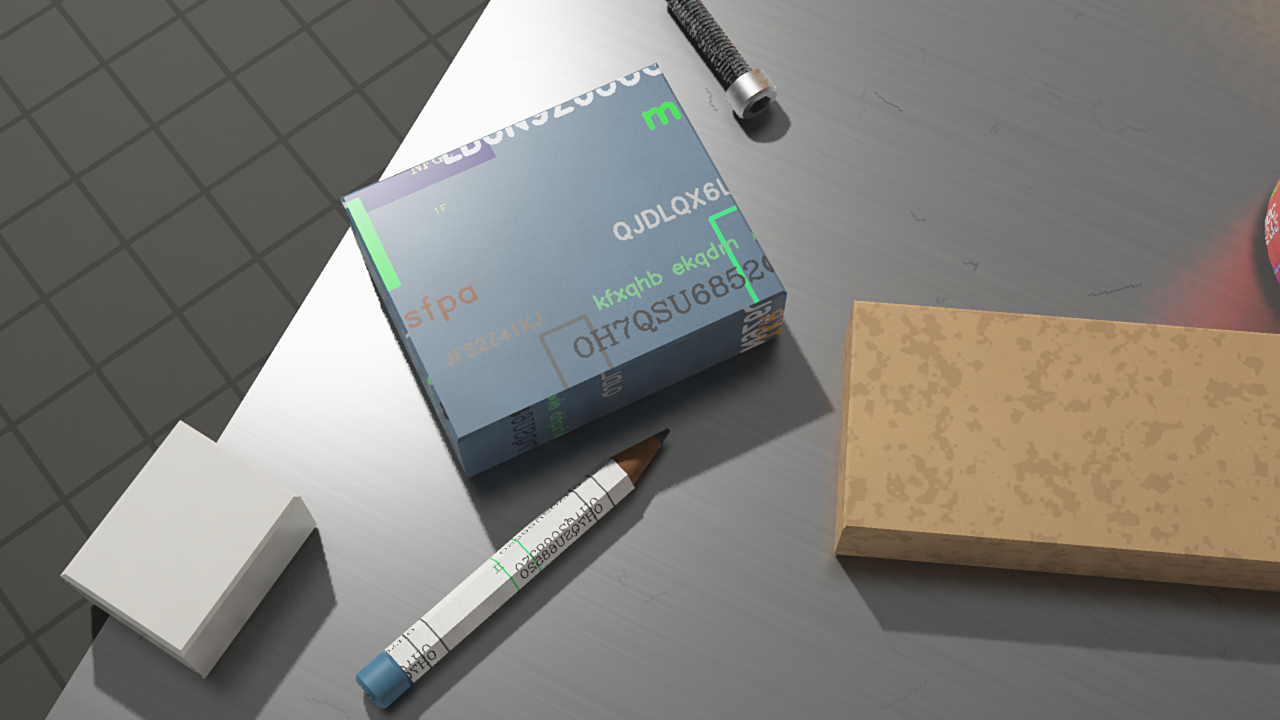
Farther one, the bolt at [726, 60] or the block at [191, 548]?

The bolt.

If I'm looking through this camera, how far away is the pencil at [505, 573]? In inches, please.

16.9 inches.

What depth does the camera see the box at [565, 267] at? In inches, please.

17.3 inches.

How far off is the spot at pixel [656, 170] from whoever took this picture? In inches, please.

17.7 inches.

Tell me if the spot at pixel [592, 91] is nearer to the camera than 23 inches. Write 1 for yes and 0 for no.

1

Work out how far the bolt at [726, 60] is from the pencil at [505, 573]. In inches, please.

5.9 inches.

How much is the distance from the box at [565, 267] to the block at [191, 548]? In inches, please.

4.3 inches.

